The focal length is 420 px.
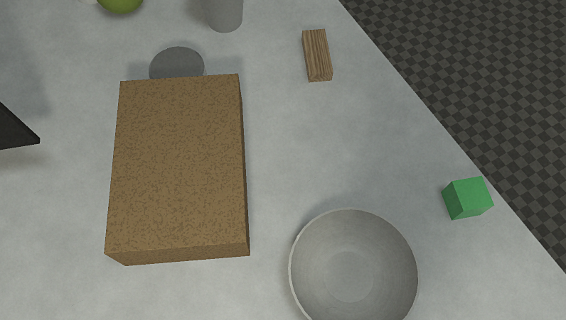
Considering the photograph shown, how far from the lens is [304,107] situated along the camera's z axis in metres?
0.65

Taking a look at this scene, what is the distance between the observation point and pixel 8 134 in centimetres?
48.6

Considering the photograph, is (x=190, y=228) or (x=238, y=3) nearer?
(x=190, y=228)

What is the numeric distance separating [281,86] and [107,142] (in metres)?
0.28

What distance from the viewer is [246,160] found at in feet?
2.01

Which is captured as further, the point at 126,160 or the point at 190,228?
the point at 126,160

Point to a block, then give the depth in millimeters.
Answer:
(316, 55), 667 millimeters

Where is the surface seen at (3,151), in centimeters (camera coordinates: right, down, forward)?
(-40.9, -1.2, 61.6)

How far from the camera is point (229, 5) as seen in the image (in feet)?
2.13

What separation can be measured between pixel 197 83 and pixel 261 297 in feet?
0.97

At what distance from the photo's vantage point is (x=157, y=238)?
487mm

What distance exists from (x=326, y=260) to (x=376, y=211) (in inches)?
3.93

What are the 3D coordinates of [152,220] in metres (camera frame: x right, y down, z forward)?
(-0.153, 0.071, 0.496)

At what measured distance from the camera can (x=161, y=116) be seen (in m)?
0.56

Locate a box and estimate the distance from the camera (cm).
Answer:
(178,172), 52.3 cm

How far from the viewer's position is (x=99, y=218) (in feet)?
1.89

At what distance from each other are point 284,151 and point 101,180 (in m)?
0.27

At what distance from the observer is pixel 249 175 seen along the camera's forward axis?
60.3 centimetres

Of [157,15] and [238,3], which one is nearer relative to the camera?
[238,3]
